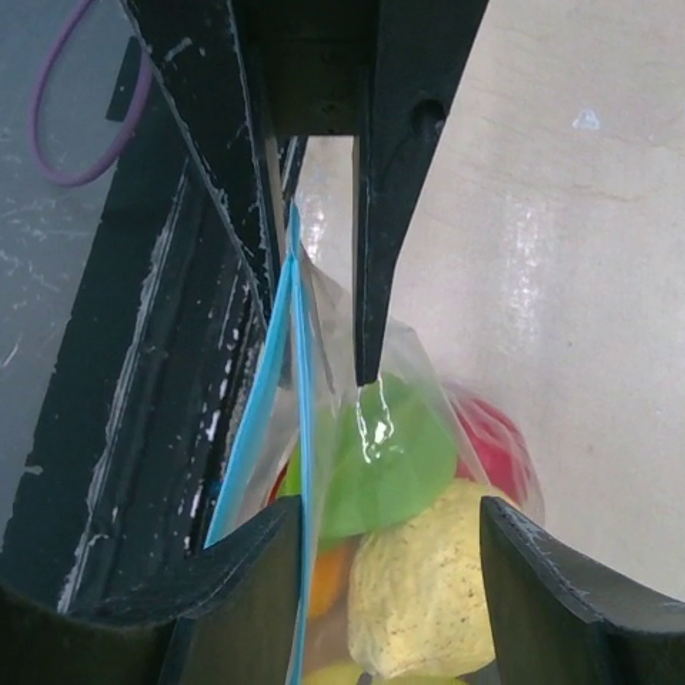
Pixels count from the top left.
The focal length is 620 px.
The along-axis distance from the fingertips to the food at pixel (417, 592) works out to 2 cm.
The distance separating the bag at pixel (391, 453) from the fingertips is 8 cm.
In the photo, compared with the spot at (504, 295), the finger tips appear lower.
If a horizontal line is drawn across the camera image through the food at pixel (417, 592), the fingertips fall above it.
